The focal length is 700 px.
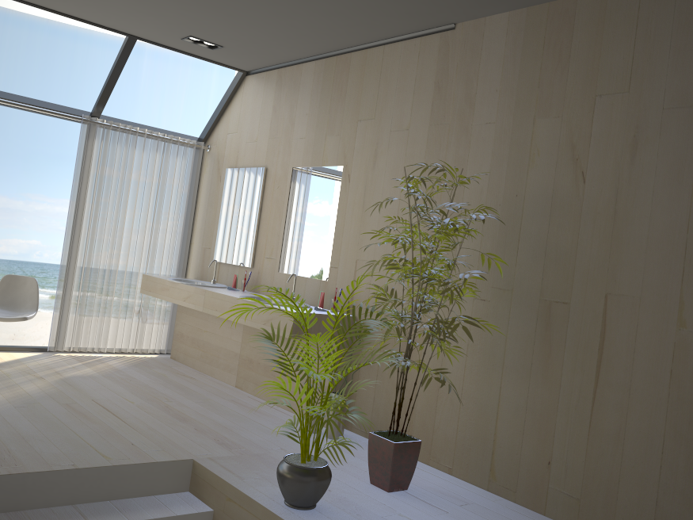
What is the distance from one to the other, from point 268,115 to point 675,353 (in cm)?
393

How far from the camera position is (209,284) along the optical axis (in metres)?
6.16

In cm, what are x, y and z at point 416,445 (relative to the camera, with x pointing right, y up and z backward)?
(36, -97, -373)

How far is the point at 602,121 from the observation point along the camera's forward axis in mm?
3624

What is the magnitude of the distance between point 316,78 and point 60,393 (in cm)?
303

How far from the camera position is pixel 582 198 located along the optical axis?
12.0 feet

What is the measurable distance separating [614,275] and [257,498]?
6.66 ft

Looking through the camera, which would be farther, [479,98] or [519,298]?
[479,98]

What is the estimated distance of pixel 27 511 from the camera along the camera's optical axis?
3205 mm

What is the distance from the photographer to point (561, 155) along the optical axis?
12.4 ft

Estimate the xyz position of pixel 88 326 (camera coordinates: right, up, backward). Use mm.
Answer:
(-2301, -588, -6218)

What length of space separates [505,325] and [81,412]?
2.63m

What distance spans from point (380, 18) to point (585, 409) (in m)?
2.70

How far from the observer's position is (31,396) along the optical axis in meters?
4.55

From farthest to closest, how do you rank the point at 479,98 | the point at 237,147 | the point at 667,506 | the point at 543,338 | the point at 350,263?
the point at 237,147 → the point at 350,263 → the point at 479,98 → the point at 543,338 → the point at 667,506

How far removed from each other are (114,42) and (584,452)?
15.1 meters

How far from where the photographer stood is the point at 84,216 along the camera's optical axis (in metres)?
6.15

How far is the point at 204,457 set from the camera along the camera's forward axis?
381 cm

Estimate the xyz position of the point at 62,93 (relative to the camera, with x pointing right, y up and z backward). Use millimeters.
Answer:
(-6359, 3709, -15375)

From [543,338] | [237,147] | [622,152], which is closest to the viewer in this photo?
[622,152]

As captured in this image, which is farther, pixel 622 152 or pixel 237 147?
pixel 237 147

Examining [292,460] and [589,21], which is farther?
[589,21]

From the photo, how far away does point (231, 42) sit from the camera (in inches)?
217
